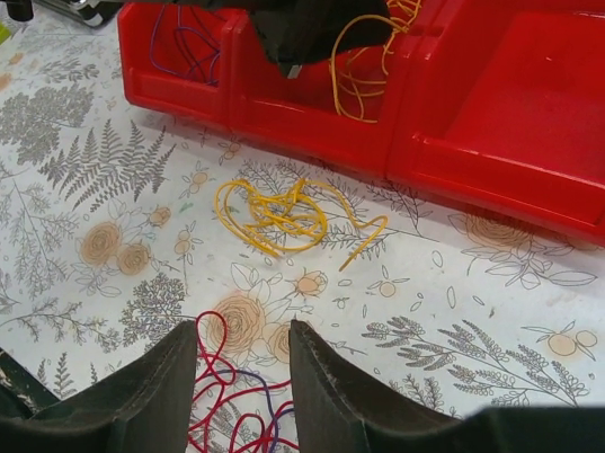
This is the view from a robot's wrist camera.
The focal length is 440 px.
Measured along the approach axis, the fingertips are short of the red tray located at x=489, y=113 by 17.7 centimetres.
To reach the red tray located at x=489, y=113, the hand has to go right.
